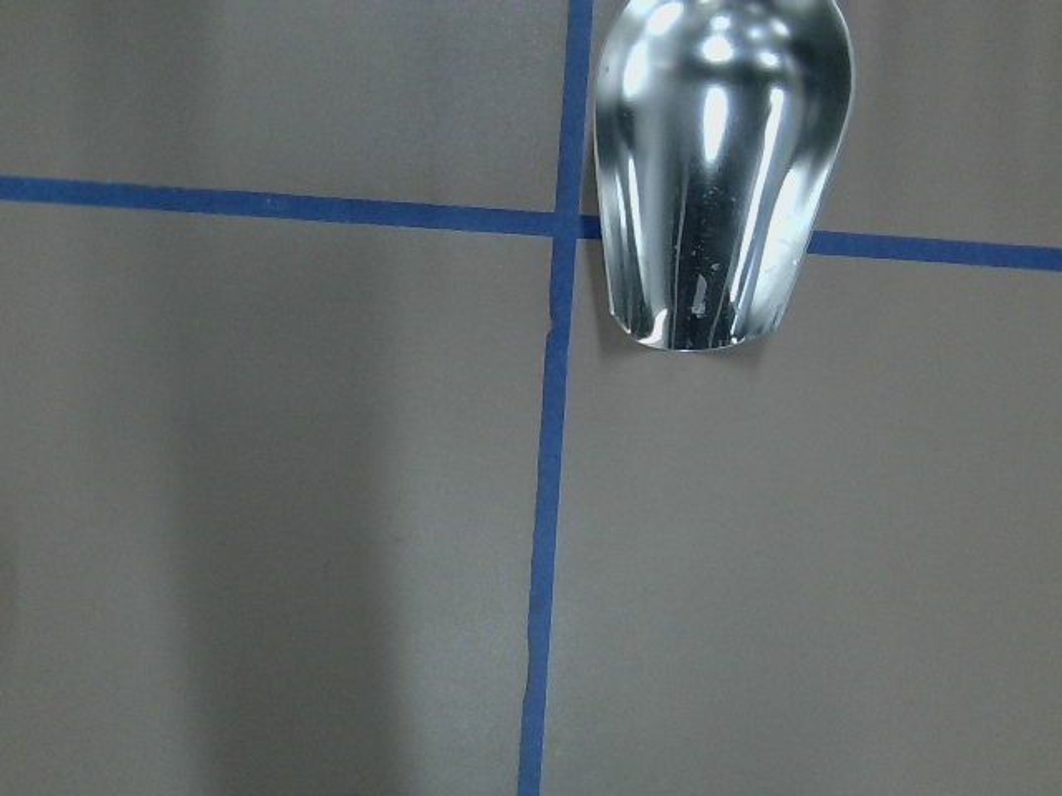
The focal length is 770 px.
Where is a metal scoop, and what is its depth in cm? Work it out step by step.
Pixel: (724, 168)
Edges: (596, 175), (828, 175)
Size in pixels = 828 - 596 = 232 px
Physical size ≈ 9.0 cm
Distance from the camera = focal length · physical size / size in pixels = 770 · 9.0 / 232 = 29.9 cm
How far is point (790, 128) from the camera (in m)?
0.29
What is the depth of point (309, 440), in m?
0.32
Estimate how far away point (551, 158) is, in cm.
31.9
